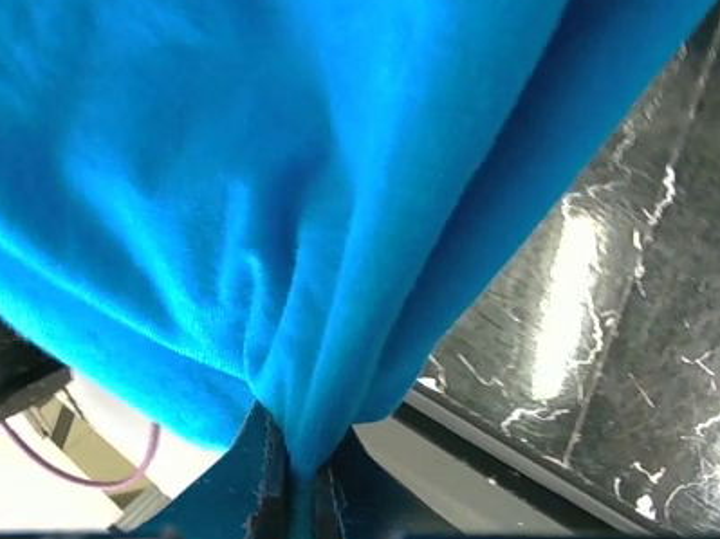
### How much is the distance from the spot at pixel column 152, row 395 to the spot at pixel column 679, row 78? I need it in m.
I'd say 0.142 m.

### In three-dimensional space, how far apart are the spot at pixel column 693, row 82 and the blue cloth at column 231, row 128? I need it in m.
Somewhere around 0.105 m.

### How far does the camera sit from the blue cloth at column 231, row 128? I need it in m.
0.146 m, roughly.

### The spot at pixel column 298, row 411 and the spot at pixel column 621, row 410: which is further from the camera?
Probably the spot at pixel column 621, row 410.

